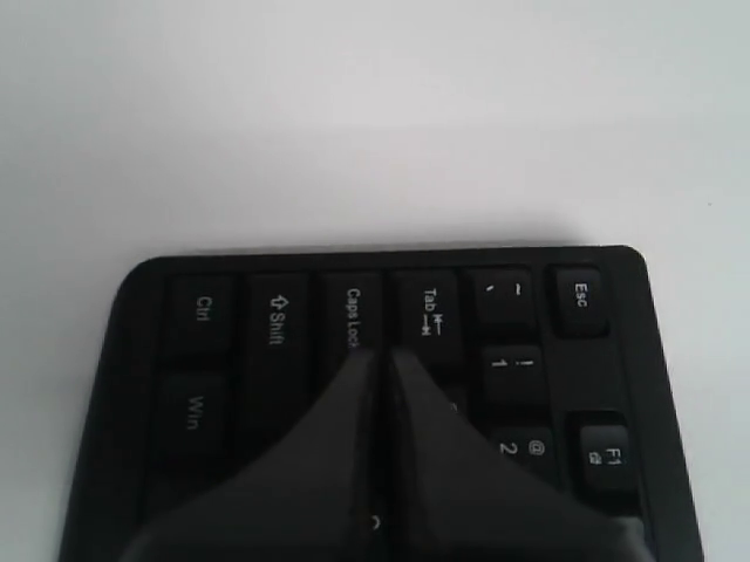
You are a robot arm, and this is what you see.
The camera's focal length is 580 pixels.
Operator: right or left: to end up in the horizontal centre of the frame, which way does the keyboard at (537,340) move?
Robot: left
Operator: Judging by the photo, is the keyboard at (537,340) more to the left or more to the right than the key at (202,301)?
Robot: right
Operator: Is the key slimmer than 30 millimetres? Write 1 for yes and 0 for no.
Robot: 1
